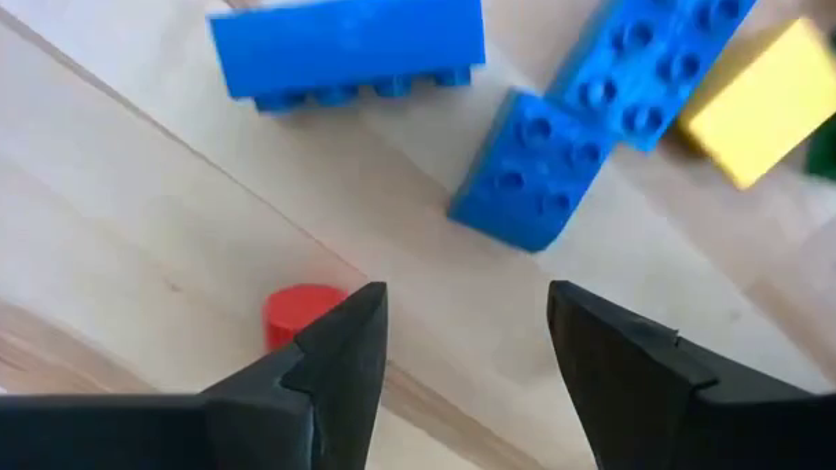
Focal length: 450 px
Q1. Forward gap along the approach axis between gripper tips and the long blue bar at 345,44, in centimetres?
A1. 2.2 centimetres

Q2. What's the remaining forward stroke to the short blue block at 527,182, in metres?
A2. 0.034 metres

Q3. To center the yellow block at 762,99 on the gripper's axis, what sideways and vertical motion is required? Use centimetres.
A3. right by 8.3 centimetres, up by 4.5 centimetres

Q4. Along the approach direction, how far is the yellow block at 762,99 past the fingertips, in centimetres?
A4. 3.5 centimetres

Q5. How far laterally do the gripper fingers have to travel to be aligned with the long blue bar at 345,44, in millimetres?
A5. left by 32 millimetres

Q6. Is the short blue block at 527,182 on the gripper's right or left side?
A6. right

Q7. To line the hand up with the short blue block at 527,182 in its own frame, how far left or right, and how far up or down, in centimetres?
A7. right by 1.7 centimetres, up by 2.1 centimetres

